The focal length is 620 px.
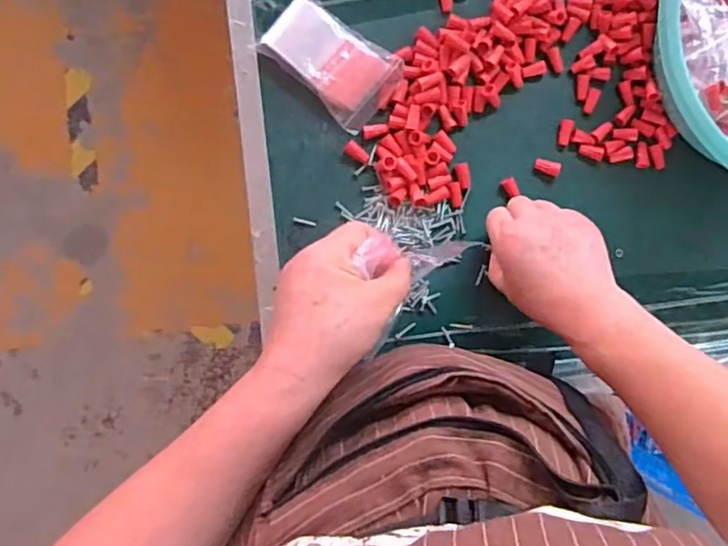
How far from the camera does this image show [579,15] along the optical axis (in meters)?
0.531

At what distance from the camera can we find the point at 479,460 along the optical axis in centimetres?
32.4

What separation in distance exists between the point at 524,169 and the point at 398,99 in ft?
0.422

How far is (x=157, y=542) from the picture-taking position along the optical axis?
338mm

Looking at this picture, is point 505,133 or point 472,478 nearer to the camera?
point 472,478

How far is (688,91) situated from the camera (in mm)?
452

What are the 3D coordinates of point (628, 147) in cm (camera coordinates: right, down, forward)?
(24.5, -11.6, 53.9)

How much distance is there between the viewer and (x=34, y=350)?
132.3 cm

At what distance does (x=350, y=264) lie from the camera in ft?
1.347

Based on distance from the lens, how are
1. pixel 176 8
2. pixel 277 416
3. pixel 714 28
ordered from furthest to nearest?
pixel 176 8 > pixel 714 28 > pixel 277 416

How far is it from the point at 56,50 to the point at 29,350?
1.910 feet

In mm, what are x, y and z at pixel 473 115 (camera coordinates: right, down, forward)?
(99, -142, 540)

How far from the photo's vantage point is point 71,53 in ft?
4.221

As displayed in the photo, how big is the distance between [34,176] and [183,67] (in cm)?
34.8

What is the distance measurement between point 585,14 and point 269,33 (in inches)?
11.11

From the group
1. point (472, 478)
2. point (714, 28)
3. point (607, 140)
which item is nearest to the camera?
point (472, 478)

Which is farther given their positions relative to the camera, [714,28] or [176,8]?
[176,8]

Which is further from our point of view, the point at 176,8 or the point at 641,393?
the point at 176,8

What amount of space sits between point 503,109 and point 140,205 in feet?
3.142

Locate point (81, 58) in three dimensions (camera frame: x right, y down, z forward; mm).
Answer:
(-547, -428, 1288)

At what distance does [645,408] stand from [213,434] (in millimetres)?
267

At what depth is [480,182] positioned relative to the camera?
21.39 inches

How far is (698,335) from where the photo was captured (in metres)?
0.558
